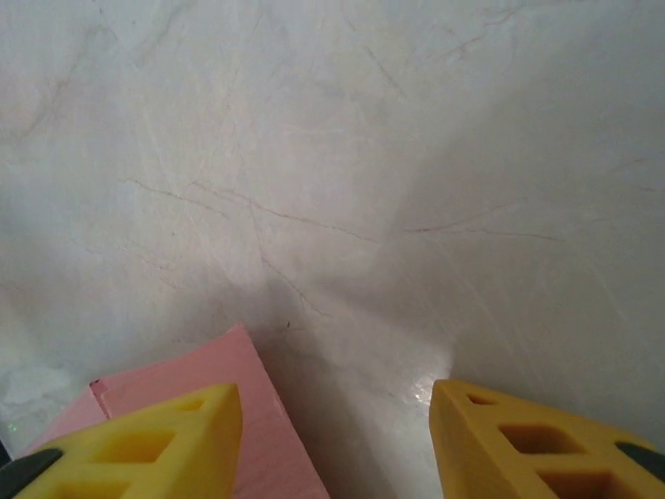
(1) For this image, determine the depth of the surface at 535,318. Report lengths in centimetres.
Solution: Seen from the camera, the surface at 535,318 lies at a depth of 8.0 cm.
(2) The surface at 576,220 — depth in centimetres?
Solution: The range from the camera to the surface at 576,220 is 7.2 cm.
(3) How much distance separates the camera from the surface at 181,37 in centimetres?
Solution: The surface at 181,37 lies at roughly 13.0 cm from the camera.
